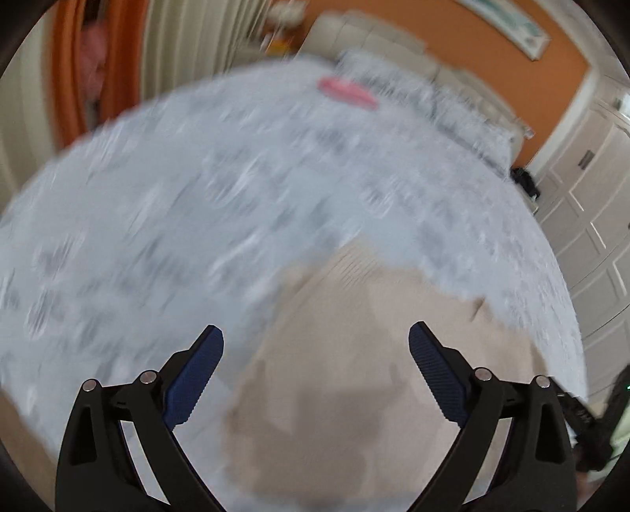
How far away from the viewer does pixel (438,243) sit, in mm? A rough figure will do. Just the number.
405
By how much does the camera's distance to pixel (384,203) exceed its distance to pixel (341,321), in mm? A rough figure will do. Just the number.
169
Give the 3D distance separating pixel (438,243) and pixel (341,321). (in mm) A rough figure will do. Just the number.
269
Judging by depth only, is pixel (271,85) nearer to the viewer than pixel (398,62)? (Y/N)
Y
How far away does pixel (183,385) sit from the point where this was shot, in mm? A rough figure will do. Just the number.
66
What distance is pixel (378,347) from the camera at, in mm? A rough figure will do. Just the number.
239
